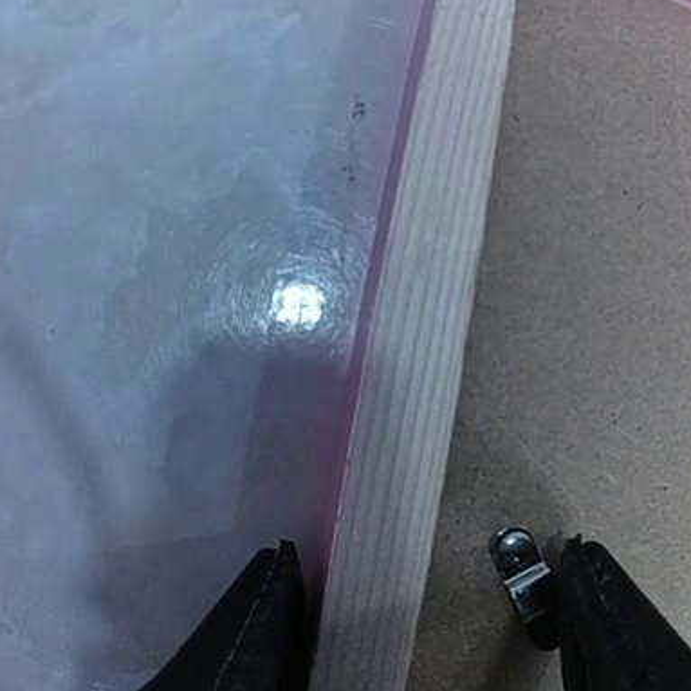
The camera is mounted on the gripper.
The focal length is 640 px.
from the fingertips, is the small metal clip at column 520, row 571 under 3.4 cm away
Yes
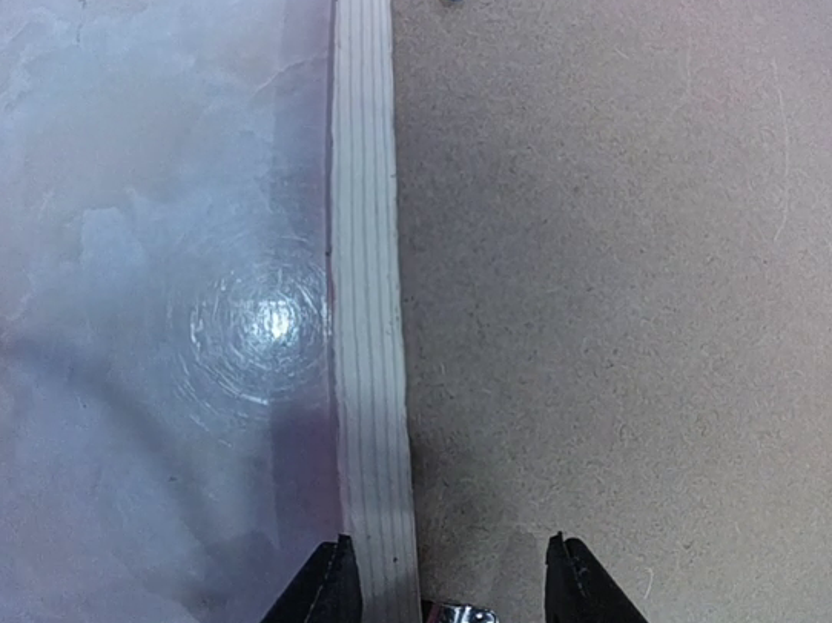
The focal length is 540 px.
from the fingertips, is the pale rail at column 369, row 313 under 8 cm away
Yes
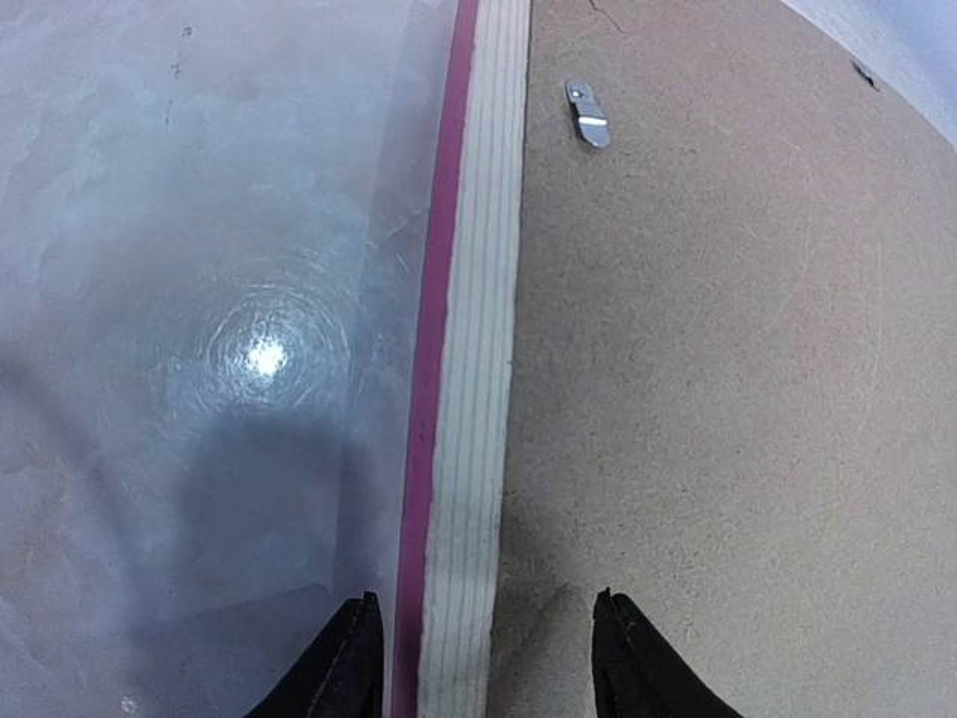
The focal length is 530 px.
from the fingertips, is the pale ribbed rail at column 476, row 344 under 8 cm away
Yes
